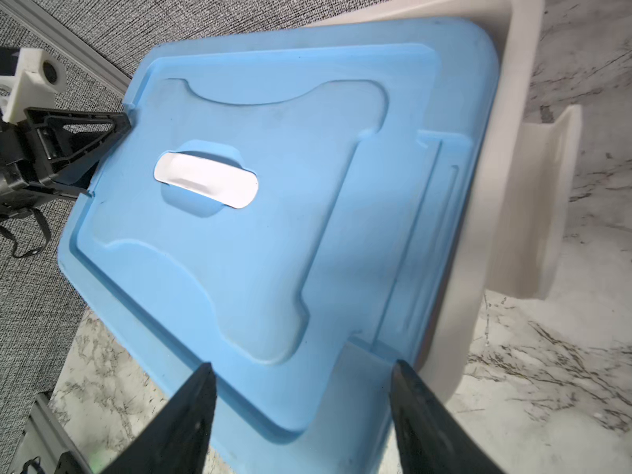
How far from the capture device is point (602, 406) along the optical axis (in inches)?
8.38

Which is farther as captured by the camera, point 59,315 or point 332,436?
point 59,315

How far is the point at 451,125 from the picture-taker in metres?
0.12

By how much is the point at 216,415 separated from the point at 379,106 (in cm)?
16.7

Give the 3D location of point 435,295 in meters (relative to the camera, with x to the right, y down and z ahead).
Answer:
(0.048, 0.022, 0.113)

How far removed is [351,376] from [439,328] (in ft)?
0.13

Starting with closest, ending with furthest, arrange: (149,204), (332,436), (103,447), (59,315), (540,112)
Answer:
(332,436) < (149,204) < (540,112) < (103,447) < (59,315)

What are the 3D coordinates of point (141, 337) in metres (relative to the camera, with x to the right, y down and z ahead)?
(-0.112, 0.060, 0.163)

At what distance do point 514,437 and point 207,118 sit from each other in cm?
34.1

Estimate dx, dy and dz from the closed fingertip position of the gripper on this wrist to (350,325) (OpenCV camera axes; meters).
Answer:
(0.023, -0.011, 0.023)

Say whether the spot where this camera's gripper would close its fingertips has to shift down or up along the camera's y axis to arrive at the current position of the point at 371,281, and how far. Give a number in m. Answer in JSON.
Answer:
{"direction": "up", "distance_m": 0.029}

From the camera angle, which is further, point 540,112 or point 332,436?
point 540,112

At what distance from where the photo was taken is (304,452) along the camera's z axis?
111mm

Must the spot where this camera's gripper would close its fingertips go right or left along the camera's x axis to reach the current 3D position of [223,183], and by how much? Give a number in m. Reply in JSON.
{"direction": "left", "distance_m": 0.055}

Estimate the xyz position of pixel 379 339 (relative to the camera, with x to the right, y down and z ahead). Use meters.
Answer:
(0.026, 0.040, 0.114)

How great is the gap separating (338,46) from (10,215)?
34.1 centimetres

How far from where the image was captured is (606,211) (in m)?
0.24

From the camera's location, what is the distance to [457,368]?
0.369 feet

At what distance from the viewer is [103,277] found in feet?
0.68

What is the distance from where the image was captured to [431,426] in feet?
0.23

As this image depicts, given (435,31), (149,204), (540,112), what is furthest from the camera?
(540,112)

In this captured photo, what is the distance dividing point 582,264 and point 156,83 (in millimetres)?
419

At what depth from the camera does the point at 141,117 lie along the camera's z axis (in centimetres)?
25.0

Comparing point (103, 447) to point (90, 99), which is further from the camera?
point (90, 99)

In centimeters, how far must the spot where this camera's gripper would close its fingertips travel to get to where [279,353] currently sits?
3.4

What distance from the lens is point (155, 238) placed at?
7.45 inches

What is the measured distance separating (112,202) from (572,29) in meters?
0.50
